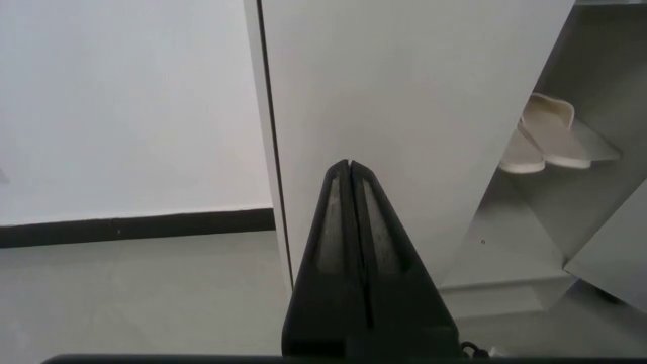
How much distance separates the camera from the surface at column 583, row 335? about 57.1 cm
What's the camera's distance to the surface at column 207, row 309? about 59.5 cm
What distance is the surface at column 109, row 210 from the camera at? about 64.8 cm
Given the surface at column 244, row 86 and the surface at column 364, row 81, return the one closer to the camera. the surface at column 364, row 81
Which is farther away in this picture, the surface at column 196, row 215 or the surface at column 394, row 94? the surface at column 196, row 215
